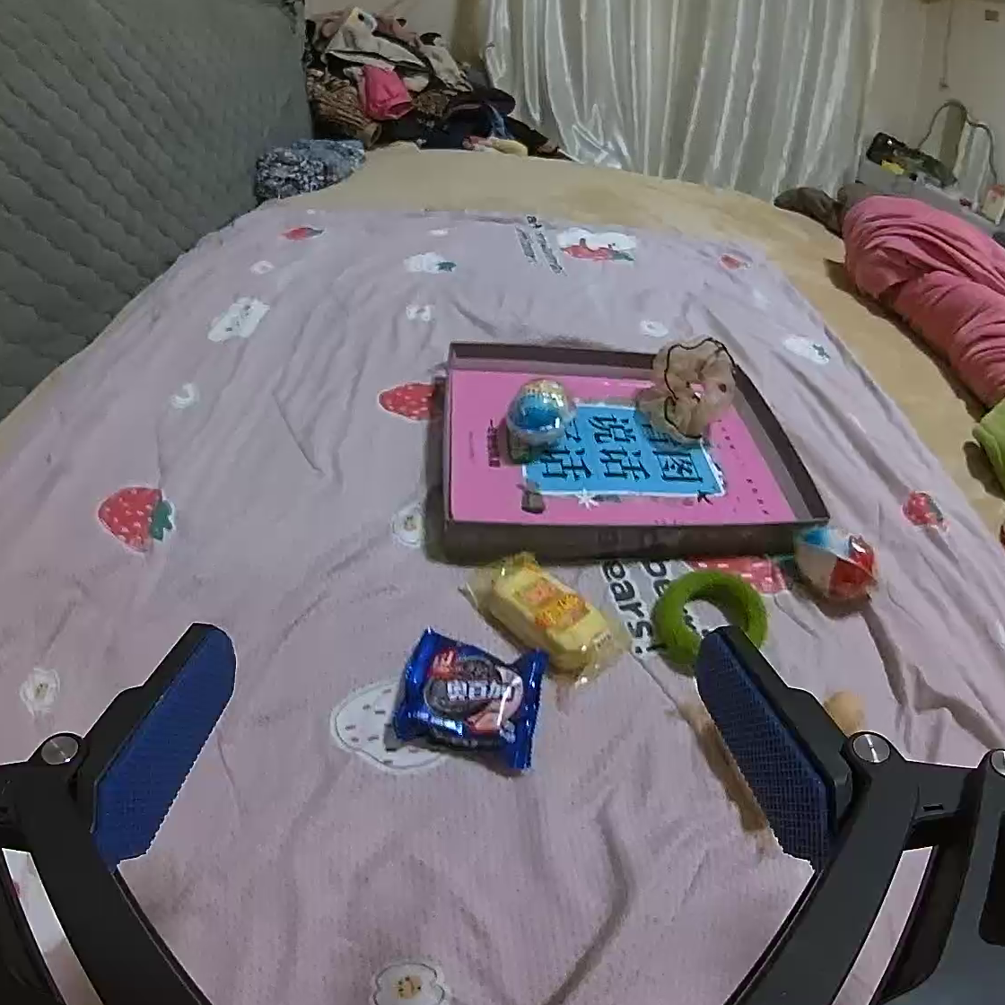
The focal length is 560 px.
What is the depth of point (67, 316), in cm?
55.8
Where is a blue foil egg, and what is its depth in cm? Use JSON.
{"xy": [540, 408], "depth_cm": 43.1}
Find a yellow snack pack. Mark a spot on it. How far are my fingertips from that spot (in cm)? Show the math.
Where the fingertips would meet: pixel (470, 612), depth ≈ 13.1 cm
Yellow snack pack: pixel (545, 608), depth ≈ 31.6 cm
Forward = object depth - fingertip depth = 31.6 - 13.1 = 18.5 cm
Right of the fingertips ≈ 4.4 cm
Down from the fingertips ≈ 4.7 cm
Total distance = sqrt(forward^2 + right^2 + down^2) = sqrt(18.5^2 + 4.4^2 + 4.7^2) = 19.6 cm
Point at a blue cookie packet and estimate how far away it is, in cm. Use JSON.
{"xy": [468, 698], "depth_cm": 26.9}
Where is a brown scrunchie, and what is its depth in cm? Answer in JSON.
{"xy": [695, 393], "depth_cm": 47.7}
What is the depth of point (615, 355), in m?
0.539
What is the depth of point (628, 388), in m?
0.535
